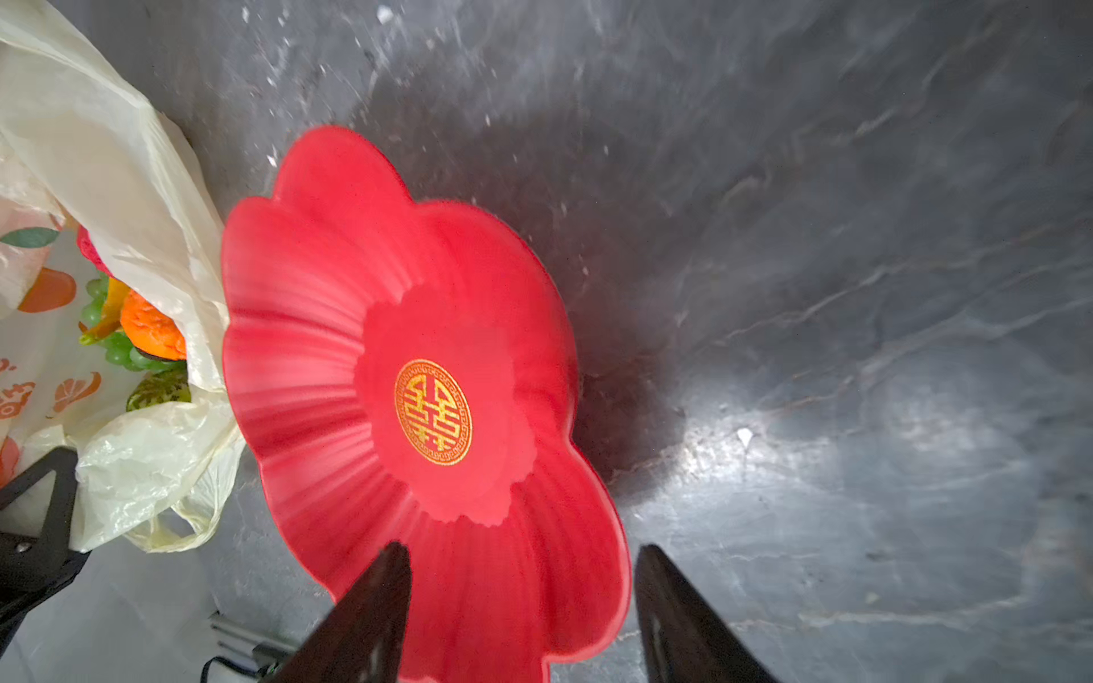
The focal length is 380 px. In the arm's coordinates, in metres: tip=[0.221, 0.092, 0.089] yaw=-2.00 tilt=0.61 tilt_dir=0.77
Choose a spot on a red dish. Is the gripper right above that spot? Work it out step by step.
Red dish: at (400, 354)
Where the gripper would land: (625, 425)
Gap right in the image ~ -0.134 m
Gap up in the image ~ 0.008 m
Image right, in the arm's axes = (cos(yaw), sin(yaw)) = (cos(-2.00), sin(-2.00)) = (-0.416, -0.909)
Image up, in the arm's axes = (-sin(yaw), cos(yaw)) = (0.909, -0.416)
Move = gap right * image right + gap up * image up = -0.134 * (-0.416, -0.909) + 0.008 * (0.909, -0.416) = (0.063, 0.118) m
Target = tip + move = (0.221, 0.092) + (0.063, 0.118) = (0.284, 0.210) m
Length of the move = sqrt(0.063**2 + 0.118**2) = 0.134 m
Lined up (within 0.02 m)? 0.134 >= 0.02, so no
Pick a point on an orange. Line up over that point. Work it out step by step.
Orange: at (153, 333)
Where the gripper would land: (625, 425)
Gap right in the image ~ -0.317 m
Gap up in the image ~ 0.009 m
Image right, in the arm's axes = (cos(yaw), sin(yaw)) = (cos(-2.00), sin(-2.00)) = (-0.416, -0.909)
Image up, in the arm's axes = (-sin(yaw), cos(yaw)) = (0.909, -0.416)
Move = gap right * image right + gap up * image up = -0.317 * (-0.416, -0.909) + 0.009 * (0.909, -0.416) = (0.140, 0.284) m
Target = tip + move = (0.221, 0.092) + (0.140, 0.284) = (0.361, 0.376) m
Length of the move = sqrt(0.140**2 + 0.284**2) = 0.317 m
Lined up to begin with (within 0.02 m)? 0.317 >= 0.02, so no
